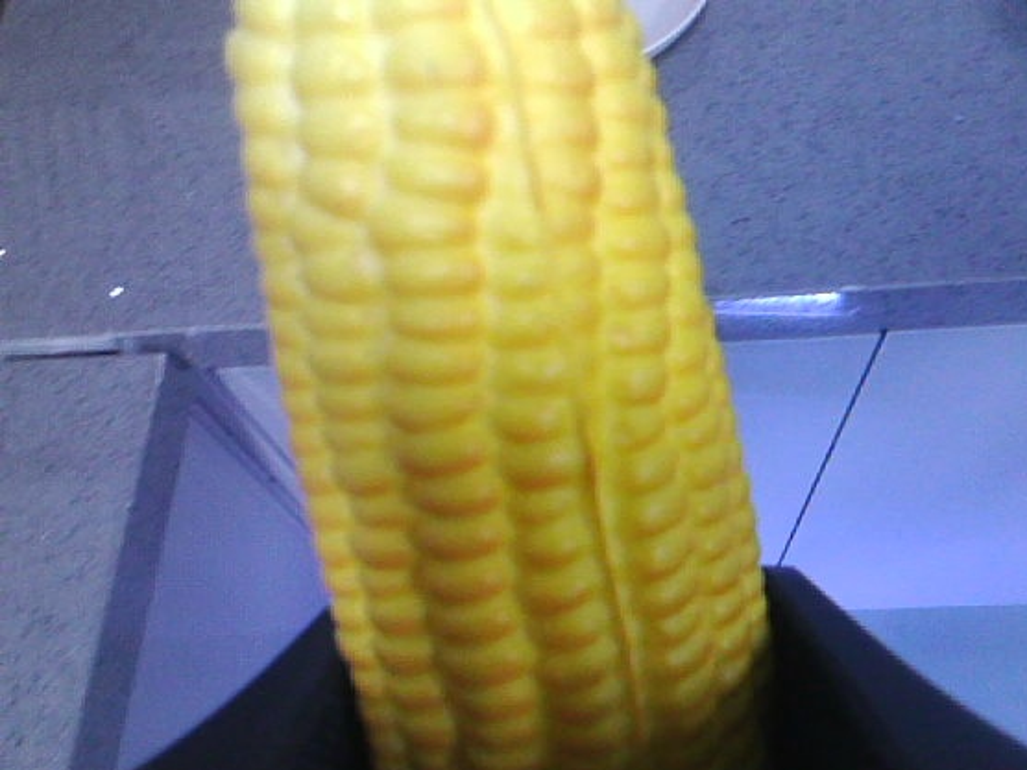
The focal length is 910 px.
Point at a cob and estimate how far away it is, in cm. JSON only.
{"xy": [507, 396], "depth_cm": 8.1}
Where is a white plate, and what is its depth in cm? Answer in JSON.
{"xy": [662, 36], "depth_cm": 52.1}
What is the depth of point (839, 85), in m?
0.521
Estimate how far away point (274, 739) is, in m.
0.079
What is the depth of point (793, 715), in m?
0.098
